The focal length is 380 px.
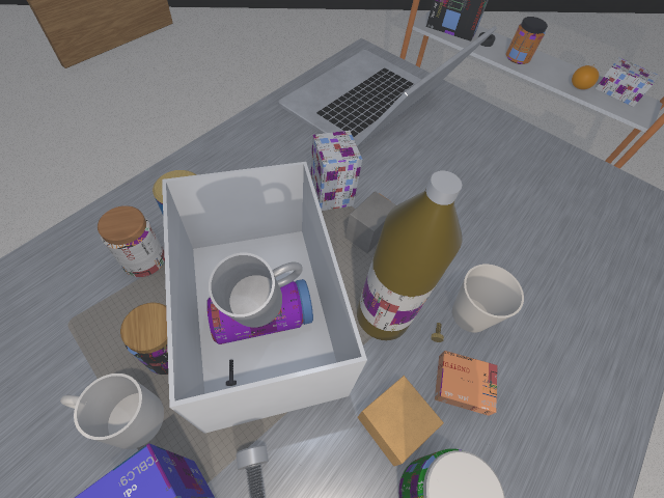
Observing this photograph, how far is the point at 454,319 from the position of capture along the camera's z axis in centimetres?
62.6

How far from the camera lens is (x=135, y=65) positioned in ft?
6.504

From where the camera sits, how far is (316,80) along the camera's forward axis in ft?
3.079

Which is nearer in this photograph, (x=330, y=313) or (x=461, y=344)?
(x=330, y=313)

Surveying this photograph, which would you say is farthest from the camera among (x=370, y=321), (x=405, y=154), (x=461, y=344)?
(x=405, y=154)

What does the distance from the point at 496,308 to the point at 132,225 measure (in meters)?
0.568

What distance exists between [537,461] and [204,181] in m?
0.599

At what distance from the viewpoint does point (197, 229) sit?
0.621 meters

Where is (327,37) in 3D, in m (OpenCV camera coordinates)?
(-0.028, -1.253, 2.279)

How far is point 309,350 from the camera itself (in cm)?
57.9

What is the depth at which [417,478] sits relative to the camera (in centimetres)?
42.1

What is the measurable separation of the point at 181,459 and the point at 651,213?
3.154ft

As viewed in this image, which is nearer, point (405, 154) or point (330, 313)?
point (330, 313)

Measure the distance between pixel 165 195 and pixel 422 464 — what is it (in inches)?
17.91

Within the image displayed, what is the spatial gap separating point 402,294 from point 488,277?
209mm

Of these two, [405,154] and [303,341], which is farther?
[405,154]

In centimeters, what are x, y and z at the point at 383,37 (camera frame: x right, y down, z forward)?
(31.2, -128.1, 233.1)

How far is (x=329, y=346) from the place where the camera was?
58.5 cm

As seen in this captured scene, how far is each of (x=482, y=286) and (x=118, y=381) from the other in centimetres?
53.8

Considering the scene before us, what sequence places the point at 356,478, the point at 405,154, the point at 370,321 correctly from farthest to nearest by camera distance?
the point at 405,154
the point at 370,321
the point at 356,478

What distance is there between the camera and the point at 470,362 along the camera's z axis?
56.5 centimetres

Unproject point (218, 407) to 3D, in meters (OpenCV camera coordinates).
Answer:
(-0.122, 0.170, 0.414)

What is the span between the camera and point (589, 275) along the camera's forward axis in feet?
2.298
